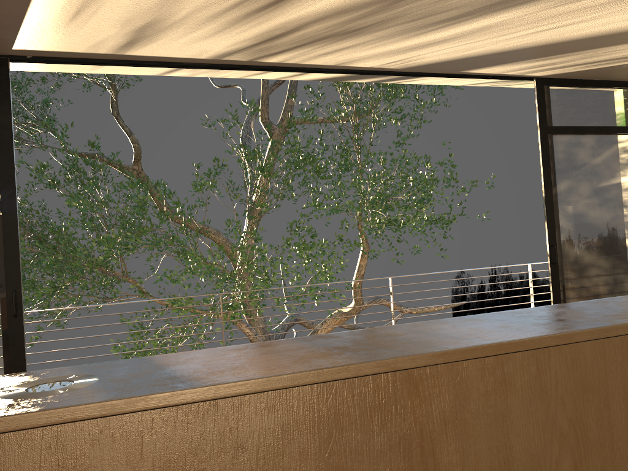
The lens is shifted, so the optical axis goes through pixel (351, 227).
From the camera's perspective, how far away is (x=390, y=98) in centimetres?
878

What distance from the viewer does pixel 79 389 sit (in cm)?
81

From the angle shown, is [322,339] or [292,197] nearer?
[322,339]

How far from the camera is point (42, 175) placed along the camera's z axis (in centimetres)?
895

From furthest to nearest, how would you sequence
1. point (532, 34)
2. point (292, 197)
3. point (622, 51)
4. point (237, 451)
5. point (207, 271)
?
1. point (292, 197)
2. point (207, 271)
3. point (622, 51)
4. point (532, 34)
5. point (237, 451)

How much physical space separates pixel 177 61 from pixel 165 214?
14.5ft

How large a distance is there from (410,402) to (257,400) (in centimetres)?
25

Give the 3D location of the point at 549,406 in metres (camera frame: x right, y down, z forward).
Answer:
(0.35, 0.32, 0.97)

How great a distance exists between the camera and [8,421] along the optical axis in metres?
0.70

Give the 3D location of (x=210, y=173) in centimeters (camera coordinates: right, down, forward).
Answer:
(-223, -84, 853)

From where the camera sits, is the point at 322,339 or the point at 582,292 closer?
the point at 322,339

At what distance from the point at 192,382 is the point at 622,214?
503 centimetres

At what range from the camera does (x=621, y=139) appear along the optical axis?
5.06m

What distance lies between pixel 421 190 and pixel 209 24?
5425 mm

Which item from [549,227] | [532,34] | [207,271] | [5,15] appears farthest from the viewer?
[207,271]

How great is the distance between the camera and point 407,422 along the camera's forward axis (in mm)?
879

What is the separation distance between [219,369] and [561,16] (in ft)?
8.40

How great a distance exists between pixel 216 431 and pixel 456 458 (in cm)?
40

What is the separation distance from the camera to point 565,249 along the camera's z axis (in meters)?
4.80

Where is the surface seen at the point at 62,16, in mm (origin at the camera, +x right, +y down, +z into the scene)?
(-1367, -999, 2565)

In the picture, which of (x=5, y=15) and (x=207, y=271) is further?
(x=207, y=271)

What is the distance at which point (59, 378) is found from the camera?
90 cm

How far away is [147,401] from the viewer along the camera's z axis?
754mm
